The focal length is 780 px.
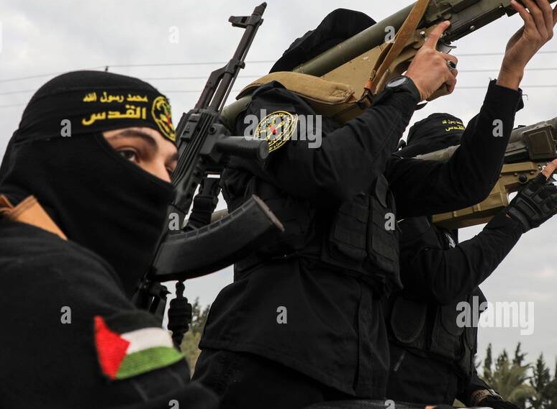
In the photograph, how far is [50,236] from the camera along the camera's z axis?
164 cm

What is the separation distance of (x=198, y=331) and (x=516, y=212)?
1296 centimetres

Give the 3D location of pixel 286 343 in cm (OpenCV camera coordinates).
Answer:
(3, 50, 288)

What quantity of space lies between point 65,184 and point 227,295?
4.62 ft

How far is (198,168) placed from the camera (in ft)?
11.6

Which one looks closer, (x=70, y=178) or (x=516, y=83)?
(x=70, y=178)

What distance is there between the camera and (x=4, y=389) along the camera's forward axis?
4.46 feet

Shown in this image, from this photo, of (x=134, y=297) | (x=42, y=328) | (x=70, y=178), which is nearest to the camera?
(x=42, y=328)

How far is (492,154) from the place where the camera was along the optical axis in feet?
12.4

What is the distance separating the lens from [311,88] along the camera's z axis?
3690 mm

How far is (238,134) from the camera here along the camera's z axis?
395 centimetres

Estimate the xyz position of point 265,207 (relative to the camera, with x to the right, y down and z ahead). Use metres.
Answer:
(-0.04, 0.01, 2.70)

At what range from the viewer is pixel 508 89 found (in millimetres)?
3720

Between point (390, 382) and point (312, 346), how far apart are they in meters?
1.34

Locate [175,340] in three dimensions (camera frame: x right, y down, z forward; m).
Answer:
(-0.42, 0.55, 3.21)

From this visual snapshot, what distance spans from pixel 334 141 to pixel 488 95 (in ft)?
3.27

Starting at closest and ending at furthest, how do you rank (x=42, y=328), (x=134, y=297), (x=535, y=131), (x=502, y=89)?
(x=42, y=328), (x=134, y=297), (x=502, y=89), (x=535, y=131)

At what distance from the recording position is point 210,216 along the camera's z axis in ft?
11.0

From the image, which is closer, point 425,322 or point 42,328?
point 42,328

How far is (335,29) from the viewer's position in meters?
4.21

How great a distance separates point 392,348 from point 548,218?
1391 mm

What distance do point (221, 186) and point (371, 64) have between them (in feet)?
3.25

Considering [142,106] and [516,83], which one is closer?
[142,106]
